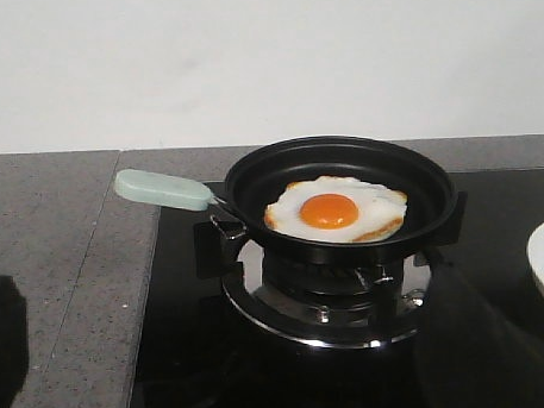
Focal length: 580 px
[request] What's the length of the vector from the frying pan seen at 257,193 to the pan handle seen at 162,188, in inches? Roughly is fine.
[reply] ~4 inches
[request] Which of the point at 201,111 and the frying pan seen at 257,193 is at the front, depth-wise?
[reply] the frying pan seen at 257,193
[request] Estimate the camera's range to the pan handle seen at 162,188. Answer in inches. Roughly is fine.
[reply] ~15 inches
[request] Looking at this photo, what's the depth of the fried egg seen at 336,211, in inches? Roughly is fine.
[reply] ~16 inches
